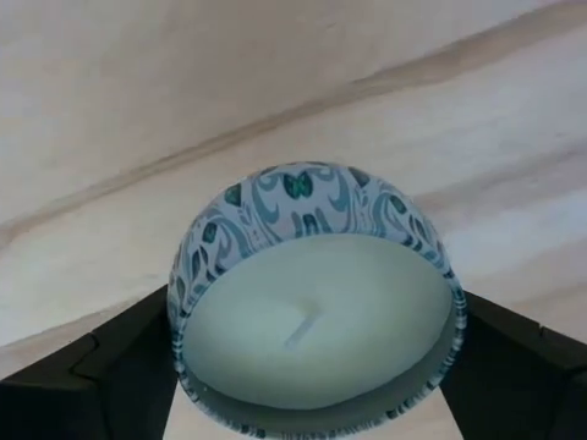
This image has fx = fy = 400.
<question>Along the viewing direction, how far away is the point at (254, 340)? Roughly is fine.</question>
<answer>Approximately 84 mm.</answer>
<question>Depth check: is the point at (528, 308) in front of the point at (300, 383) from the camera's point of view? Reply YES or NO.</question>
<answer>NO.</answer>
<question>What's the z-distance of the point at (44, 89) from the camera? Roughly is fine.</question>
<answer>Approximately 110 mm.</answer>
